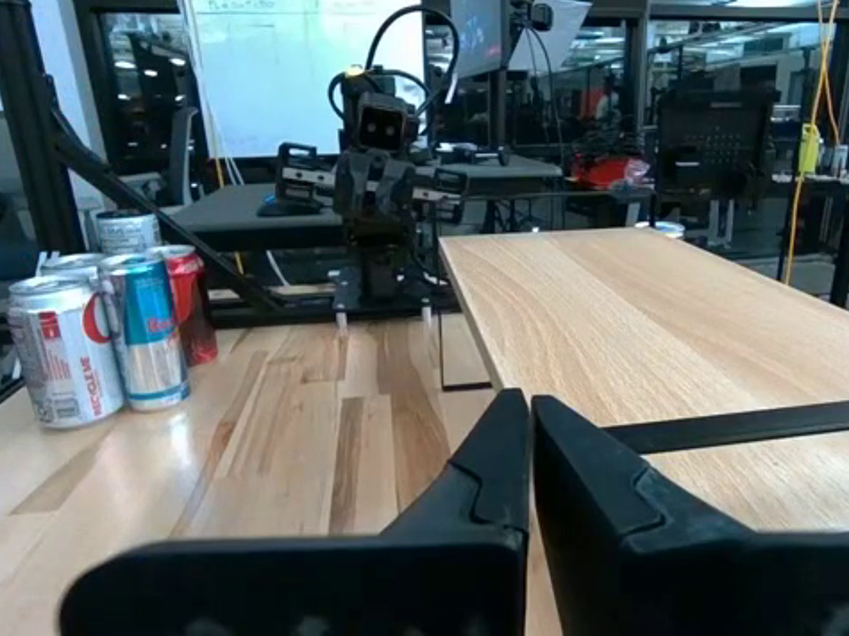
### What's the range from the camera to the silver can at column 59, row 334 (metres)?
approx. 0.458 m

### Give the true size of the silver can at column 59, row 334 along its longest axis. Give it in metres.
approx. 0.126 m

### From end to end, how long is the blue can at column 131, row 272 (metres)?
approx. 0.140 m

